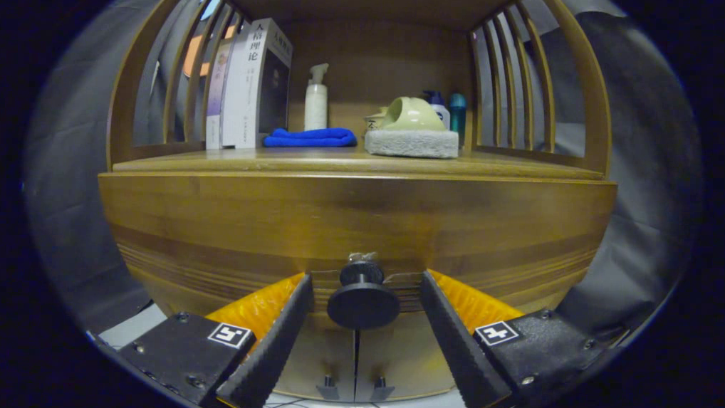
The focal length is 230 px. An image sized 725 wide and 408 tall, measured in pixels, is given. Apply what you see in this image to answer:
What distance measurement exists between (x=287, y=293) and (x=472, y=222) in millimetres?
129

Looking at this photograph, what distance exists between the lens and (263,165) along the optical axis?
13.3cm

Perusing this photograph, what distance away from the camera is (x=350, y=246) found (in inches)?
5.67

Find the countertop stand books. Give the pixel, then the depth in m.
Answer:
[253, 84], 0.276 m

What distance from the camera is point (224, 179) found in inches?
5.06

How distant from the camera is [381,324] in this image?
0.393ft

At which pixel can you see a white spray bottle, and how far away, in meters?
(316,98), 0.398 meters

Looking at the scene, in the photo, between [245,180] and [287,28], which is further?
[287,28]

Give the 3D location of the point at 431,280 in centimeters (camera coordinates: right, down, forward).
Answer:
(4.3, 5.6, 13.3)

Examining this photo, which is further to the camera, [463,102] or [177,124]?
[463,102]

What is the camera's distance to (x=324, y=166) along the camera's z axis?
0.443ft

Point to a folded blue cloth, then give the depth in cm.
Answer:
(310, 137), 32.8 cm

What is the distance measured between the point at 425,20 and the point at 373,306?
622 millimetres

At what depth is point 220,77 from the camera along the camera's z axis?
268 millimetres

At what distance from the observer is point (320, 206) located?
0.445 ft

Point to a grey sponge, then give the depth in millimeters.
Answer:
(411, 143), 161 millimeters

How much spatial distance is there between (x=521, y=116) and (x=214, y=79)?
1.762 ft

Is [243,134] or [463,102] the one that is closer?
[243,134]

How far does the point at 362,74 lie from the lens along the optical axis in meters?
0.421

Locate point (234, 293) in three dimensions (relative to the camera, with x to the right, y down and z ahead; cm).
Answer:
(-10.7, 8.9, 15.6)

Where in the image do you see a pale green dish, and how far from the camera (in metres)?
[411, 115], 0.165 metres

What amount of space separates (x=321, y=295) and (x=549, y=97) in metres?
0.386
